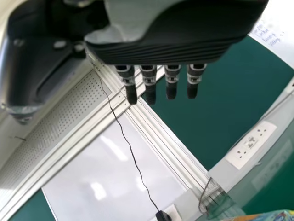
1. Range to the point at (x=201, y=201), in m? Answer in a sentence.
The range from the camera to the point at (x=201, y=201) is 0.551m.
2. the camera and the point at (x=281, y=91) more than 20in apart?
yes
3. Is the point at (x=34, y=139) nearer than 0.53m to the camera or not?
no
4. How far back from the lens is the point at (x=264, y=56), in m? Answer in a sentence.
The camera is separated from the point at (x=264, y=56) by 0.727m.
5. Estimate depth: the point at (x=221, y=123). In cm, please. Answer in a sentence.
The point at (x=221, y=123) appears at a camera distance of 68.8cm.
